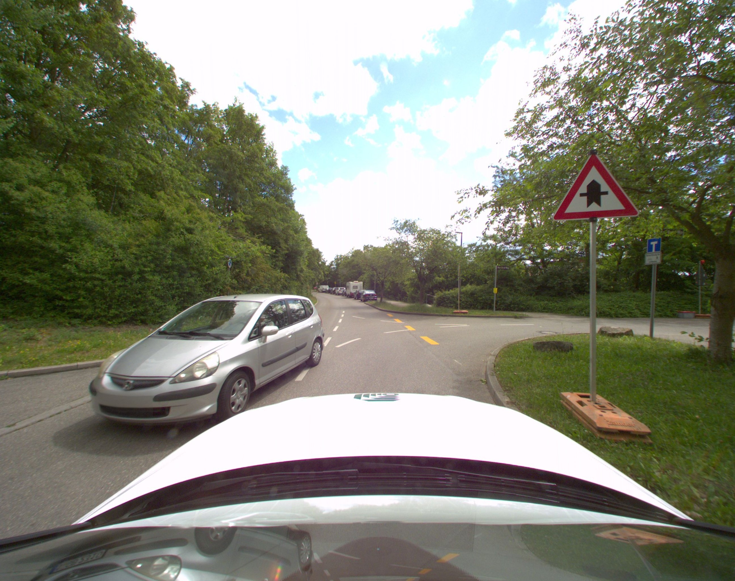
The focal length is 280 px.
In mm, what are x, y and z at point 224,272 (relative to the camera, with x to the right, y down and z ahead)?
(-6139, -663, 11360)

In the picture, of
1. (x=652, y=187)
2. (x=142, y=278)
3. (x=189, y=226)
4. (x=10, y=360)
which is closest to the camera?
(x=652, y=187)

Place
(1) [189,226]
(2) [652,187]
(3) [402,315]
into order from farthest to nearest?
(3) [402,315] > (1) [189,226] > (2) [652,187]

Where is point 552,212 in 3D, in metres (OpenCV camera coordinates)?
(2.13, -0.89, 3.25)

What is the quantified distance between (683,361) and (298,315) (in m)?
7.07

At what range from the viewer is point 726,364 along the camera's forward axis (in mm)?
4702

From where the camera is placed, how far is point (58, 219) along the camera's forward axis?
6728 mm

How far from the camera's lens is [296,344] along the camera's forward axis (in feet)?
15.9

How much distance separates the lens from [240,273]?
42.4 ft

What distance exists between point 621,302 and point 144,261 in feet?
72.4

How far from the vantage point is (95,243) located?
750 cm

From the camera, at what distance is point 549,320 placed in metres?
13.8

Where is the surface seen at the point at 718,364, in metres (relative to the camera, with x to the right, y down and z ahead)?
(5.92, 1.28, 4.71)

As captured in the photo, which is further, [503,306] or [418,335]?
[503,306]

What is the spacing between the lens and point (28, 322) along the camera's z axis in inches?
254

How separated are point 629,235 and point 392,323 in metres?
8.94

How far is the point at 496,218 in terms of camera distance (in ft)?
17.9

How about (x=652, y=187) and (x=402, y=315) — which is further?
(x=402, y=315)

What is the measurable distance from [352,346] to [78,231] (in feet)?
25.0

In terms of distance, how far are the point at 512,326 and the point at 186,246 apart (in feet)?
41.3

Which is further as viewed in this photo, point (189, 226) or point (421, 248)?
point (421, 248)

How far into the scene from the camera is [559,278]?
57.1 ft

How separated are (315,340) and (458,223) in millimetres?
3631
